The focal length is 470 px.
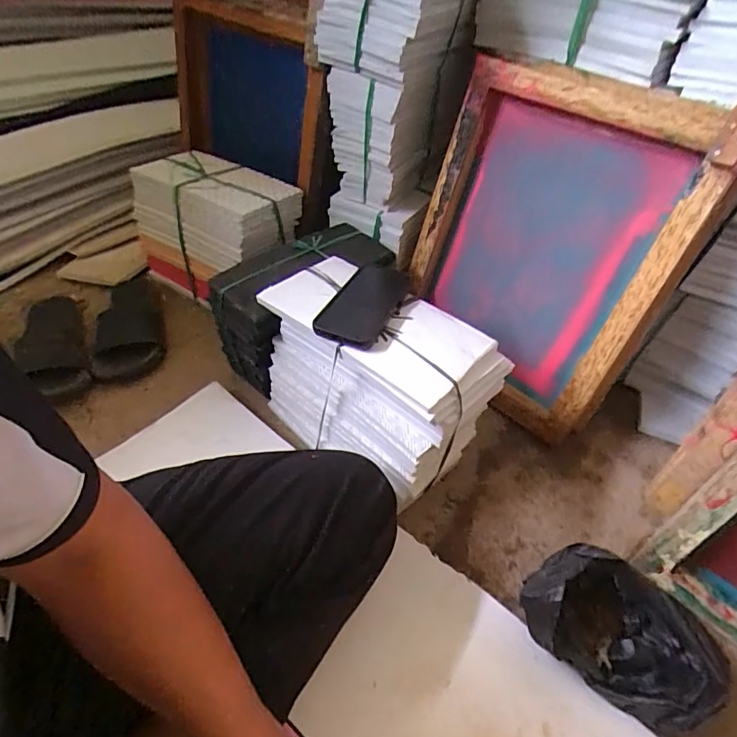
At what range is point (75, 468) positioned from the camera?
306 mm

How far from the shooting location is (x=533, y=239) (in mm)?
703

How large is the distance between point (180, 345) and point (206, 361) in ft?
0.223

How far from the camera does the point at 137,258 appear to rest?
102.6 centimetres

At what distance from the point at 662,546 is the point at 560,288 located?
1.199ft

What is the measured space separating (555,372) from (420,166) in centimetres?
38.7

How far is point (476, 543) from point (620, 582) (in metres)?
0.179

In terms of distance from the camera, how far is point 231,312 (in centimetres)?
70.6

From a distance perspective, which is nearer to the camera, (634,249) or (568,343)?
(634,249)

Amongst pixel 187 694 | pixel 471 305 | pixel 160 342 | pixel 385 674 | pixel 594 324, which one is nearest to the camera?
pixel 187 694

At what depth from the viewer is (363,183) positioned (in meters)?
0.784

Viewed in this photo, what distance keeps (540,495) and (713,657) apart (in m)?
0.258

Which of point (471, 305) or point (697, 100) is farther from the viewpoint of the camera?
point (471, 305)

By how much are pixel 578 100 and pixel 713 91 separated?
0.470ft

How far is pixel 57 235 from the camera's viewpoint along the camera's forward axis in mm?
1006

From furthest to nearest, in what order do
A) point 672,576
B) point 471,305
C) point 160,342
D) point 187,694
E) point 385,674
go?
point 160,342, point 471,305, point 672,576, point 385,674, point 187,694

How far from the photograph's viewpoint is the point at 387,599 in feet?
1.768

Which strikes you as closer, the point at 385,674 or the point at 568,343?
the point at 385,674

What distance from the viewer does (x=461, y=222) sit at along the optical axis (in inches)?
29.86

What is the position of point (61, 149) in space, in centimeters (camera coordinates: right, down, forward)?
(-78.3, -55.9, 119.4)

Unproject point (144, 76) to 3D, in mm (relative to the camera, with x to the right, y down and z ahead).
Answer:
(-420, -546, 877)

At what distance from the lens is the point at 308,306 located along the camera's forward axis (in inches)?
23.16

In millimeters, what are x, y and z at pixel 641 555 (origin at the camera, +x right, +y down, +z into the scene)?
(345, 236, 592)
